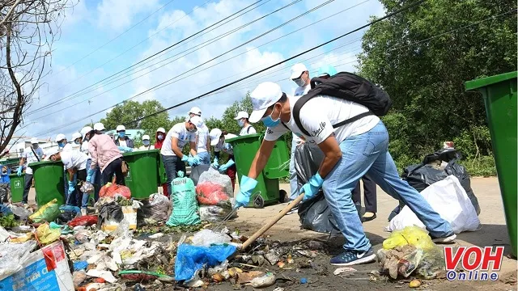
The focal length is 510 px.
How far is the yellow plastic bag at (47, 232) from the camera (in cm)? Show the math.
Opposite edges: (34, 233), (61, 233)
Actual span: about 20.4 cm
Span in pixels = 61 - 34 = 27 px
Depth = focal length * actual span / span in pixels = 510 * 20.4 / 27 = 385.3 cm
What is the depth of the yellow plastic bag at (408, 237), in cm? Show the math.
Opposite edges: (382, 244), (435, 244)
Actual span: about 39.5 cm
Span in pixels = 435 - 382 = 53 px
Depth = focal length * actual span / span in pixels = 510 * 39.5 / 53 = 380.1 cm
